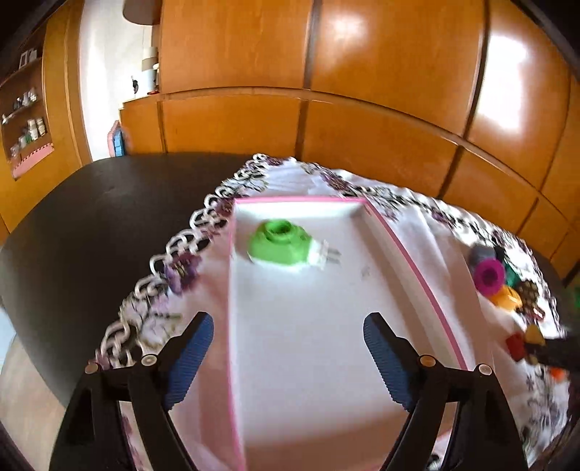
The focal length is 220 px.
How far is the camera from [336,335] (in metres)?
0.180

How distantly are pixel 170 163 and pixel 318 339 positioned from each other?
1.582 ft

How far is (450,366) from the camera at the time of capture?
0.140 metres

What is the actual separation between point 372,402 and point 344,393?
0.025 meters

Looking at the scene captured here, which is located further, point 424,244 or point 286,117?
point 286,117

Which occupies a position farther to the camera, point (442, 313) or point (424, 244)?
point (424, 244)

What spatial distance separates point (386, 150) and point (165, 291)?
489 mm

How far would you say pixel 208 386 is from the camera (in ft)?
0.459

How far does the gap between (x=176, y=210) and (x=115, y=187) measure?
0.749 feet

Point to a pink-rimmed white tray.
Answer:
(413,254)

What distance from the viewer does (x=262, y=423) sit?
0.123 metres

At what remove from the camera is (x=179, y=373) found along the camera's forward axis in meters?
0.068

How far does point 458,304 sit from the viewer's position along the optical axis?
0.215m

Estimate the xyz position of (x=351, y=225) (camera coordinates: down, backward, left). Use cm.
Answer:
(-3.8, -29.2, -8.5)

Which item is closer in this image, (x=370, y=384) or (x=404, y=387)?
(x=404, y=387)

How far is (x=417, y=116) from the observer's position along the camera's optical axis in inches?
13.66

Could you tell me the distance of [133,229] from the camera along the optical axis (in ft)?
0.875

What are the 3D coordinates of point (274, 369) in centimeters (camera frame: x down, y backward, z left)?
(8.9, -15.5, 1.0)
